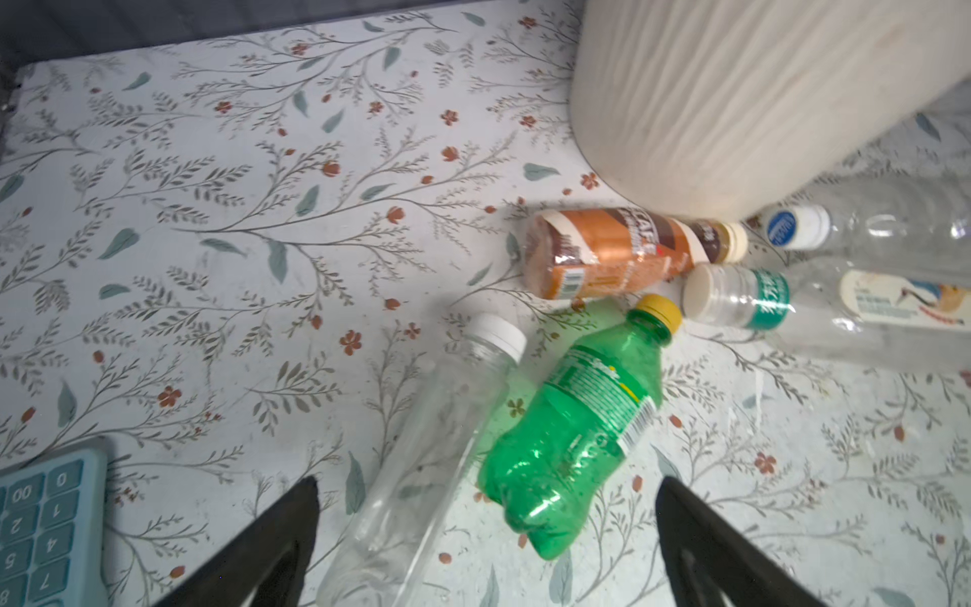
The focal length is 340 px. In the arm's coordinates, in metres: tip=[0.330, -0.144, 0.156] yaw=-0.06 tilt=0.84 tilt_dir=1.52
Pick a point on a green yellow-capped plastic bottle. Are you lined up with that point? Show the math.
Green yellow-capped plastic bottle: at (578, 420)
Going straight down, the gripper lands at: (484, 474)
Gap right in the image ~ 0.050 m
Gap up in the image ~ 0.025 m
Image right, in the arm's axes = (cos(yaw), sin(yaw)) = (cos(-0.06), sin(-0.06)) = (0.998, -0.060)
Image up, in the arm's axes = (-sin(yaw), cos(yaw)) = (0.060, 0.998)
Move = gap right * image right + gap up * image up = 0.050 * (0.998, -0.060) + 0.025 * (0.060, 0.998) = (0.051, 0.022) m
Target = tip + move = (0.330, -0.144) + (0.051, 0.022) = (0.381, -0.122) m
Length of the move = sqrt(0.051**2 + 0.022**2) = 0.056 m
Lined up (within 0.02 m)? 0.056 >= 0.02, so no
